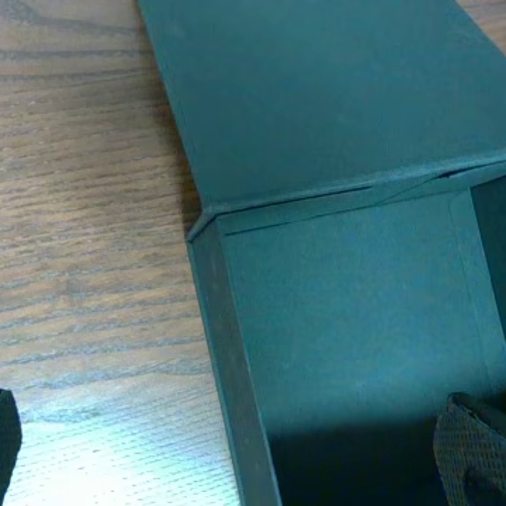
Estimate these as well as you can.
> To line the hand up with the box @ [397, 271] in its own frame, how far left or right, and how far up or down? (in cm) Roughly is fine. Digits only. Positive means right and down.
(11, 7)
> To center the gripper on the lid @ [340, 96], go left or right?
right
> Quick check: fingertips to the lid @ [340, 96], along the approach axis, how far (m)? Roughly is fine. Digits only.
0.18
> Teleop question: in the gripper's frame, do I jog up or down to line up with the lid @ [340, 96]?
up
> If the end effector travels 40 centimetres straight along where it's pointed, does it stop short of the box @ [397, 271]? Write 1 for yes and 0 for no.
0
